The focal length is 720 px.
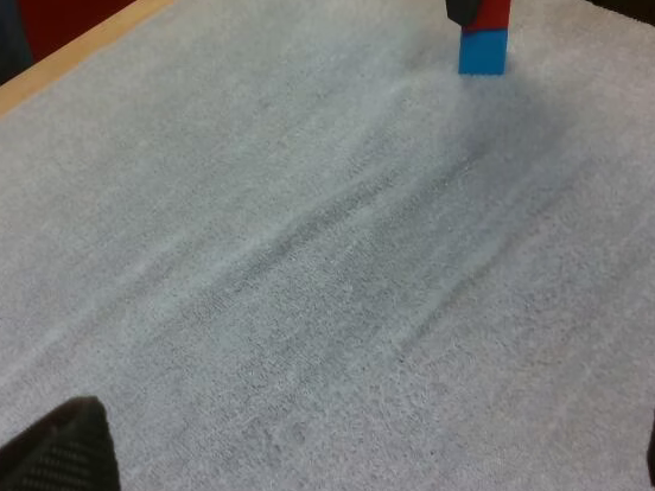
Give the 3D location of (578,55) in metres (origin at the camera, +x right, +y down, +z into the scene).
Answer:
(0.220, -0.167, 0.640)

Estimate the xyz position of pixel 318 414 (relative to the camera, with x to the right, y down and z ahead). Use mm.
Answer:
(-6, 105, 448)

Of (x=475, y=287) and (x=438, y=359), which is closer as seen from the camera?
(x=438, y=359)

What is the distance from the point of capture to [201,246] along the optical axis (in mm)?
546

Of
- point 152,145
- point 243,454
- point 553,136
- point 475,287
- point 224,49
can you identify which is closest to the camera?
point 243,454

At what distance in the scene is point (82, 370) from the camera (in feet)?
1.597

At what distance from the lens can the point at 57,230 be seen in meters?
0.571

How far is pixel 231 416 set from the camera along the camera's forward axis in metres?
0.453

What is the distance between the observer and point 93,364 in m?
0.489

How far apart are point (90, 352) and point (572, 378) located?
31.6 cm

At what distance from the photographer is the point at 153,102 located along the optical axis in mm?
659

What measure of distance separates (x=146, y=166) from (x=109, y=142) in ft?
0.162

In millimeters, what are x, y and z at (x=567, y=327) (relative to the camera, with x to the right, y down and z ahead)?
(156, 54, 468)

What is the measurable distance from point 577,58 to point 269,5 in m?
0.304

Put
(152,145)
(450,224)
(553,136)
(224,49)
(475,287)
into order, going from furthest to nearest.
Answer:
(224,49), (152,145), (553,136), (450,224), (475,287)

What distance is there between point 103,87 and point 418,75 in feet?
0.949

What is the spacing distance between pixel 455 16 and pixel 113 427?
0.398m

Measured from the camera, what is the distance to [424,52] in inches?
26.19

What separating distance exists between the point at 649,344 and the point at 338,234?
0.224 m

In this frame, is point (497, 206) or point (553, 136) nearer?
point (497, 206)

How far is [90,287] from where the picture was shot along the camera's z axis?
0.531 meters

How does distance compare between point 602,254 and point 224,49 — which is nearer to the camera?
point 602,254

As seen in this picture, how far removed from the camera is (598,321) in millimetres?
469
